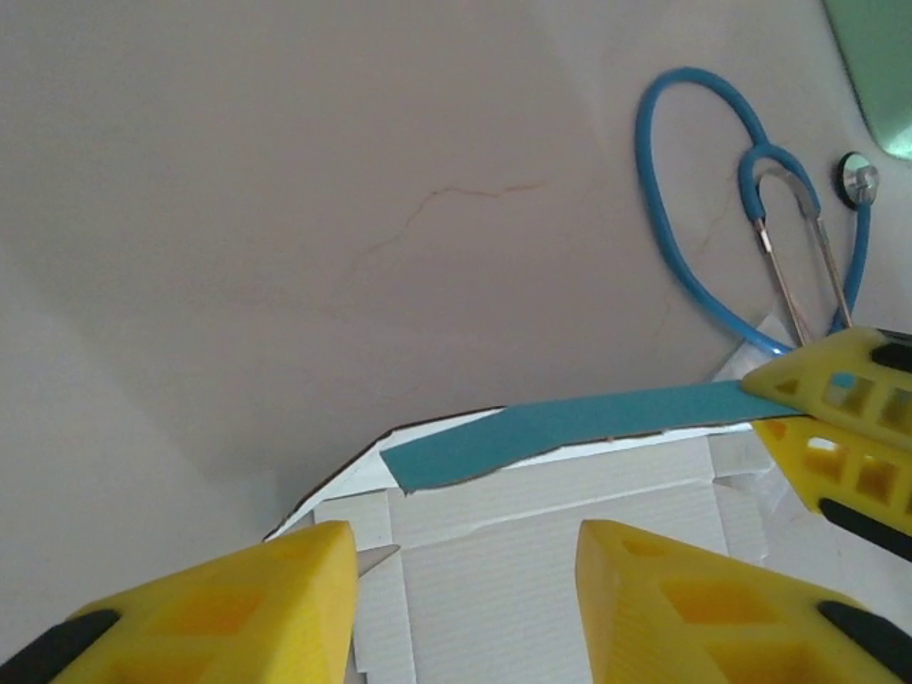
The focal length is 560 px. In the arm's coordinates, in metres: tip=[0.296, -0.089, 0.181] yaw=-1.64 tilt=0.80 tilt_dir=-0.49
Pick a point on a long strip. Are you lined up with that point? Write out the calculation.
Long strip: at (599, 425)
Where the gripper would land, going straight down: (319, 517)
Gap right in the image ~ 0.045 m
Gap up in the image ~ 0.025 m
Image right, in the arm's axes = (cos(yaw), sin(yaw)) = (cos(-1.64), sin(-1.64)) = (-0.069, -0.998)
Image up, in the arm's axes = (-sin(yaw), cos(yaw)) = (0.998, -0.069)
Move = gap right * image right + gap up * image up = 0.045 * (-0.069, -0.998) + 0.025 * (0.998, -0.069) = (0.022, -0.047) m
New position = tip + move = (0.296, -0.089) + (0.022, -0.047) = (0.318, -0.136) m
Distance to move = sqrt(0.022**2 + (-0.047)**2) = 0.052 m
Lined up (within 0.02 m)? 0.052 >= 0.02, so no
